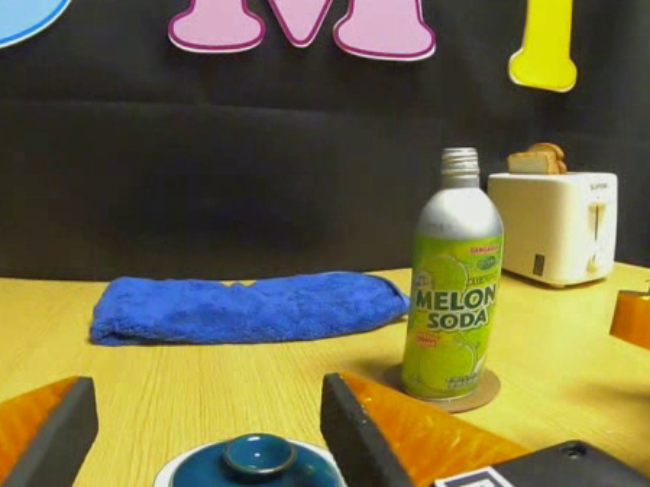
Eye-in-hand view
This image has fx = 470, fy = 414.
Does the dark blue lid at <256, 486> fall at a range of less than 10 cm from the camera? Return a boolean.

false

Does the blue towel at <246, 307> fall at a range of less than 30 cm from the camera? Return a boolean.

false

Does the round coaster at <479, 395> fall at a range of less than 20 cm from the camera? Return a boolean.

false

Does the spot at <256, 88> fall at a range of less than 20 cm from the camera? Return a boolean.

false

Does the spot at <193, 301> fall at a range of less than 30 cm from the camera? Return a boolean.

false

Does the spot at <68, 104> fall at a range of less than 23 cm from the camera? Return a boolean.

false

